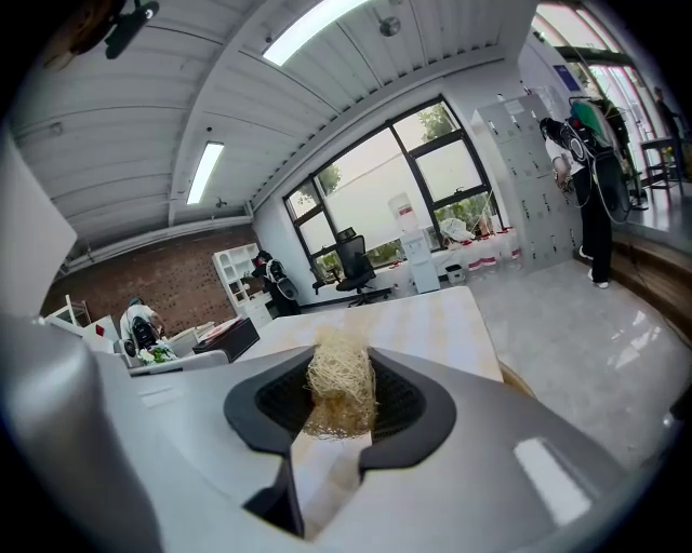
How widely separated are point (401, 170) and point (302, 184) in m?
1.980

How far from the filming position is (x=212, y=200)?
100.19 inches

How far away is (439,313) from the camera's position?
296 mm

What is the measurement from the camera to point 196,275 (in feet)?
8.256

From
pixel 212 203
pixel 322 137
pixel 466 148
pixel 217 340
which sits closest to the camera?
pixel 217 340

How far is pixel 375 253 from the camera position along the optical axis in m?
2.879

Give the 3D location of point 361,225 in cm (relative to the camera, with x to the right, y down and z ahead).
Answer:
(30.3, -79.6, 284.2)

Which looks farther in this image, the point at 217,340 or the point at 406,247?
the point at 406,247

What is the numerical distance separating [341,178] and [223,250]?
9.422ft

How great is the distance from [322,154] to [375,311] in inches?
115.52

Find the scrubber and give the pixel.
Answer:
[338, 391]

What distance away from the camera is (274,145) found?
2.090 m

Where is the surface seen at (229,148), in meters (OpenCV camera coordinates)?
(-1.605, -1.695, 1.673)

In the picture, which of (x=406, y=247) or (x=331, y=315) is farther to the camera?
(x=406, y=247)

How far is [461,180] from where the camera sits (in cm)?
186.1

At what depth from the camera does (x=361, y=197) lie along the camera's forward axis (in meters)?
2.686

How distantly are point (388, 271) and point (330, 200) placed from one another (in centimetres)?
178.8

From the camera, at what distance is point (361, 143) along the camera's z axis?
233.5 centimetres
